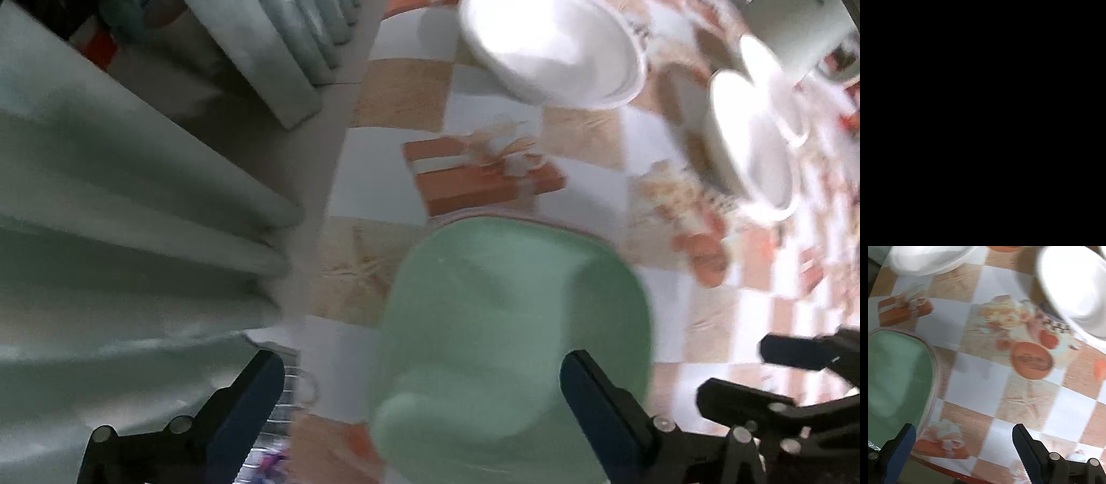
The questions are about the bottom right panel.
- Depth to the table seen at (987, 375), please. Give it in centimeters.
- The table seen at (987, 375) sits about 16.9 cm away.
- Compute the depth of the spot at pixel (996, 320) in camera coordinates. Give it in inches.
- Depth: 6.4 in.
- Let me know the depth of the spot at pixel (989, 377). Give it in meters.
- 0.169 m or so.
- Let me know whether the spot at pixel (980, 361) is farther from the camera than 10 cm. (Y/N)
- Y
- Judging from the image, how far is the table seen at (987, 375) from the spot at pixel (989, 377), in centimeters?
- About 0.4 cm, straight-line.
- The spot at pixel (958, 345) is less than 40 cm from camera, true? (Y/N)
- Y
